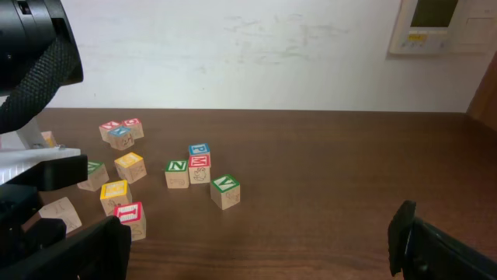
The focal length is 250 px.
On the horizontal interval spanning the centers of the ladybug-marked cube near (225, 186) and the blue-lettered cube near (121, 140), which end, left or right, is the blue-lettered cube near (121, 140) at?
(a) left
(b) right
(a)
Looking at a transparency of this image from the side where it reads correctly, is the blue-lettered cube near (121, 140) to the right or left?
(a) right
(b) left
(b)
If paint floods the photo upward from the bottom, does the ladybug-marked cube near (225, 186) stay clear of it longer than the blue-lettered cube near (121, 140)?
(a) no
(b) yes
(a)
